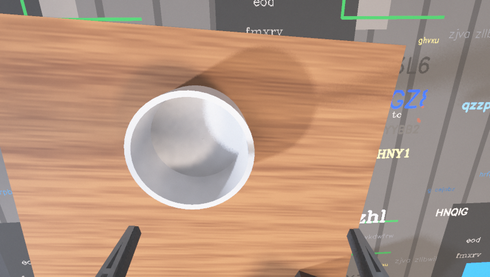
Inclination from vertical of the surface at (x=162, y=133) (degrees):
90
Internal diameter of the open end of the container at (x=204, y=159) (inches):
3.0
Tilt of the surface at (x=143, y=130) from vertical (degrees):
4
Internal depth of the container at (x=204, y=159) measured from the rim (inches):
1.4
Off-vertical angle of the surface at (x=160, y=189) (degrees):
3
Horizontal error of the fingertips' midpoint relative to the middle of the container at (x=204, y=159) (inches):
1.6
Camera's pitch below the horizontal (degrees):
70
